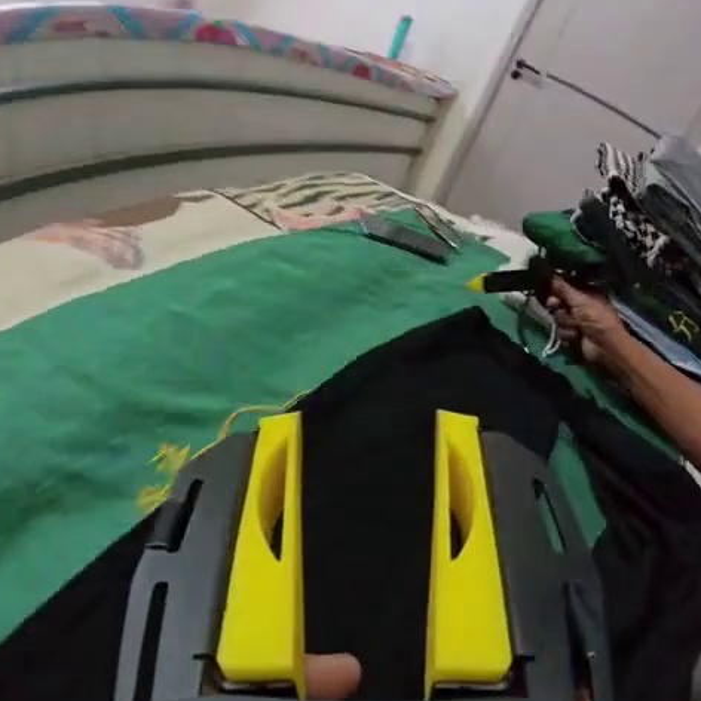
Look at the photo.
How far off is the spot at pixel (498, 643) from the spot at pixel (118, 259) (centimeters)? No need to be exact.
52 cm.
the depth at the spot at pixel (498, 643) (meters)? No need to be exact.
0.06 m.
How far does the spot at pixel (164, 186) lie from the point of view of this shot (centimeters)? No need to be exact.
106 cm.
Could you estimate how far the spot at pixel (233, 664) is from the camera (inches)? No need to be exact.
2 in.
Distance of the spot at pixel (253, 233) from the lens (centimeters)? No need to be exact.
59 cm.
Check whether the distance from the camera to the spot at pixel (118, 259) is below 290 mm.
No.
